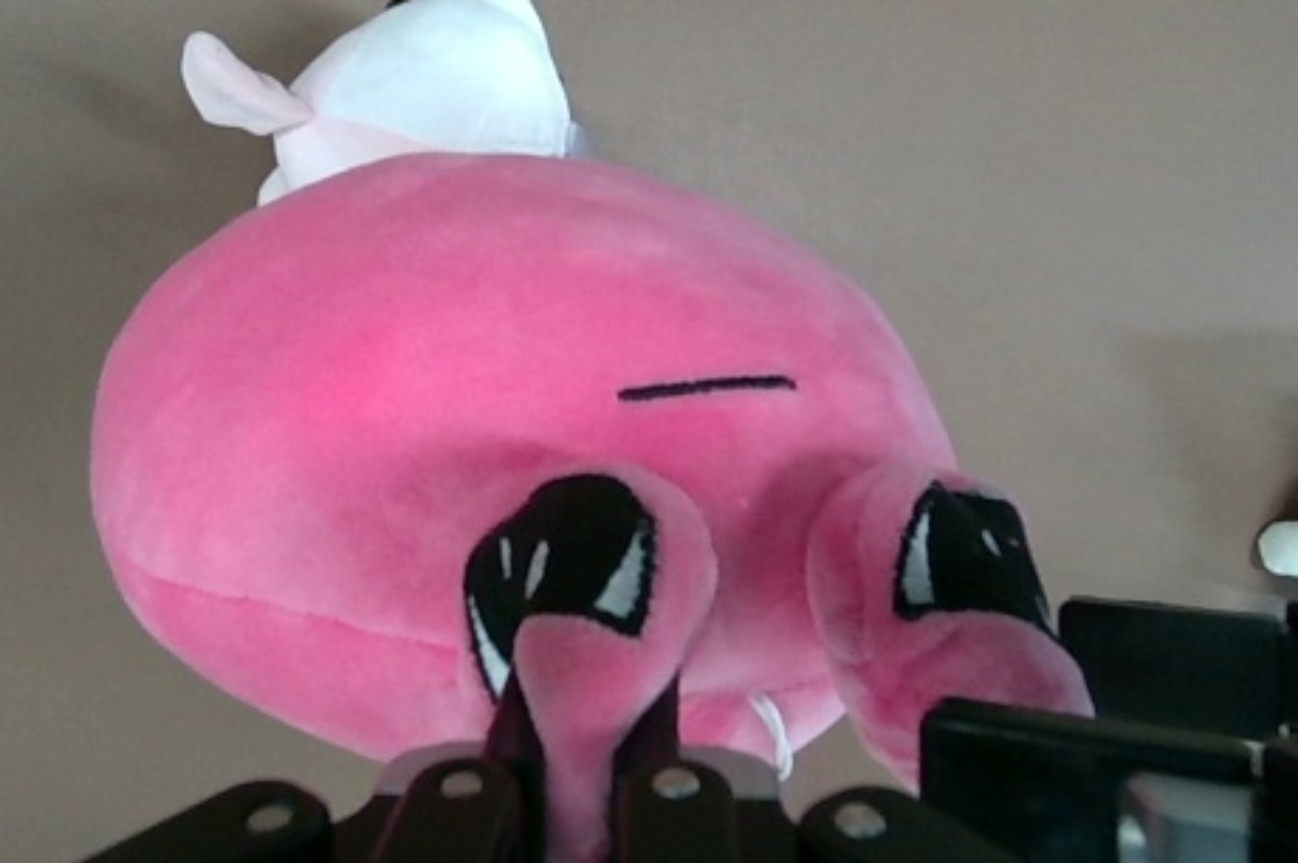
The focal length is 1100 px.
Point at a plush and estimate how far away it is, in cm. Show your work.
Pixel: (464, 424)
Opposite edges: (209, 675), (902, 345)
Size in the image = sqrt((902 - 209)^2 + (675 - 345)^2) = 768 px
Actual size: about 13.2 cm
Depth = focal length * actual size / size in the image = 1100 * 13.2 / 768 = 18.9 cm
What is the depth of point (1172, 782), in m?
0.14
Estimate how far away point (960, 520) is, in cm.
16.6
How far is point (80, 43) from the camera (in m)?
0.45
